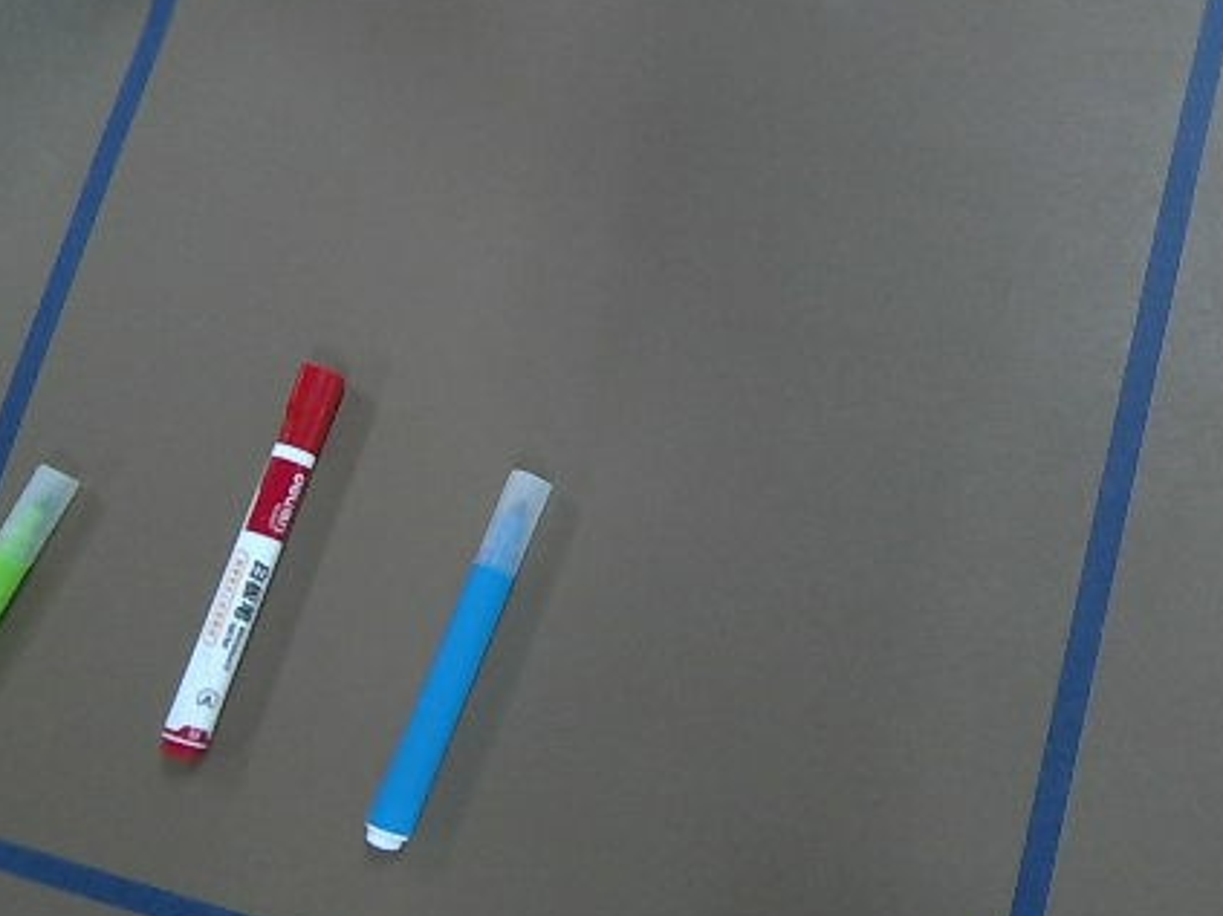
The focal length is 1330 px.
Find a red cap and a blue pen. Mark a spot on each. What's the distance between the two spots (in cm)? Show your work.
Red cap: at (319, 391), depth: about 47.8 cm
Blue pen: at (524, 495), depth: about 46.0 cm
Gap in the image plane: about 8.4 cm
Depth gap = 47.8 - 46.0 = 1.8 cm
Straight-line distance = sqrt(gap in the image plane^2 + depth gap^2) = sqrt(8.4^2 + 1.8^2) = 8.6 cm
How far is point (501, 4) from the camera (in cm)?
51.8
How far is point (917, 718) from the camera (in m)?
0.432
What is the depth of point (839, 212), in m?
0.478
